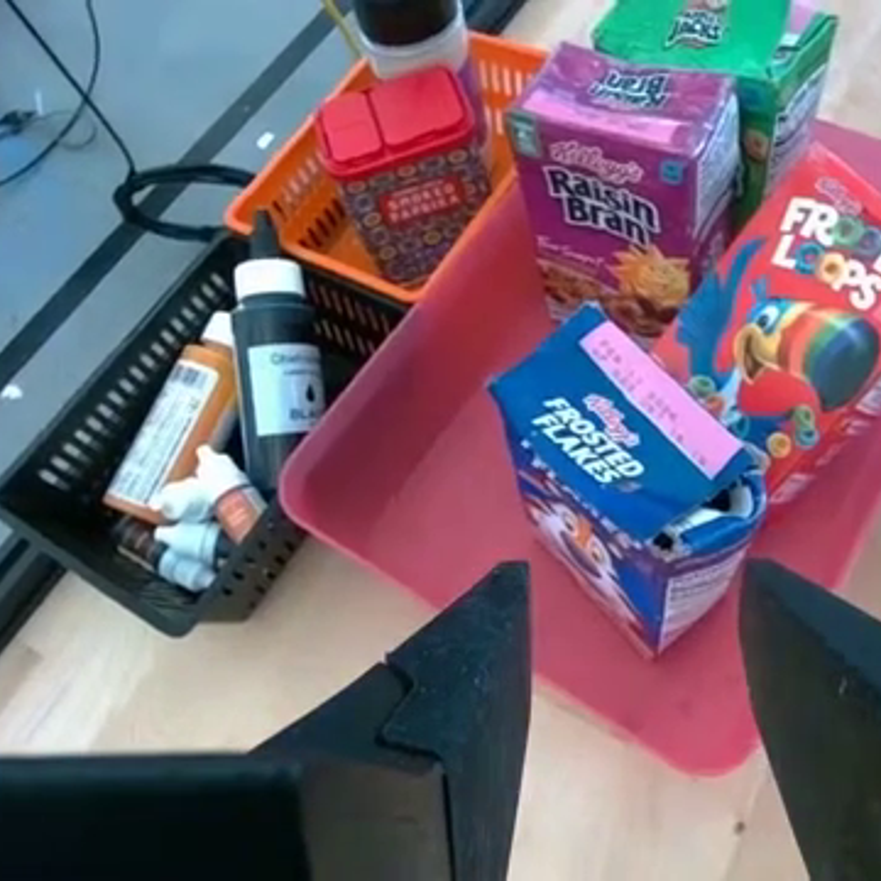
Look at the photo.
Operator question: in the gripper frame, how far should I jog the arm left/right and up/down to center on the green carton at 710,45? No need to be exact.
right by 2 in, up by 4 in
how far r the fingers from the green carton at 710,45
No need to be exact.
9 in
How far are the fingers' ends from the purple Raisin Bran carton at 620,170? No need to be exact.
8 in
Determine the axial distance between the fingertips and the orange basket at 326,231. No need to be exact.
12 in
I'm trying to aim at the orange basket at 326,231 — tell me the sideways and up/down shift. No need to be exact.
left by 5 in, up by 1 in
